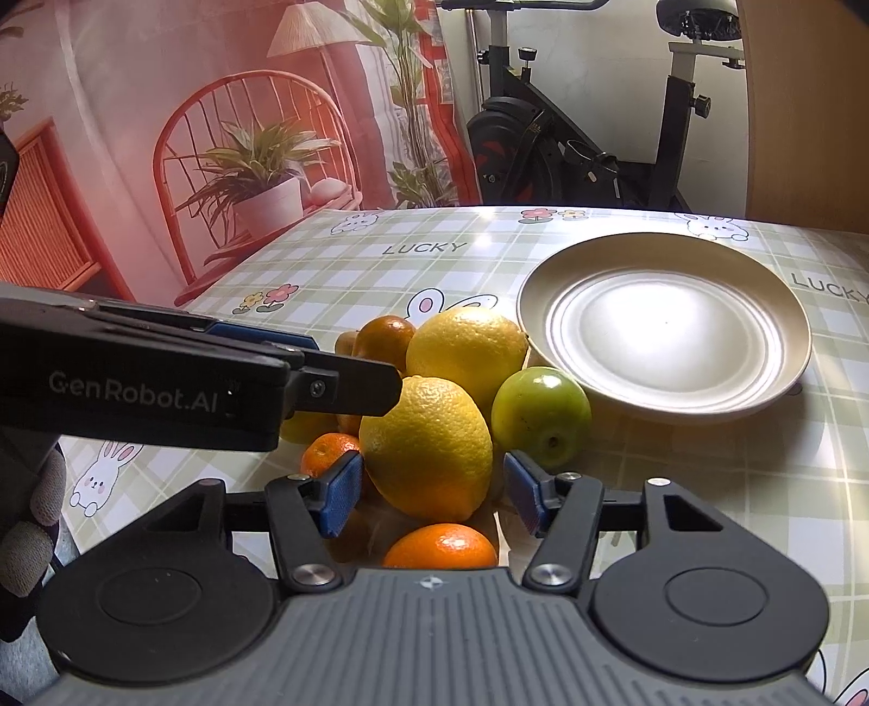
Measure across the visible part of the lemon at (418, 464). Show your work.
Physical size ~ 5.2 cm
Endpoints: (384, 497), (478, 409)
Size in pixels = sqrt((478 - 384)**2 + (497 - 409)**2) = 129 px
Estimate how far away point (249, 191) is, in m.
0.644
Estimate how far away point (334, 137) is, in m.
0.720
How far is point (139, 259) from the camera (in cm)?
54.4
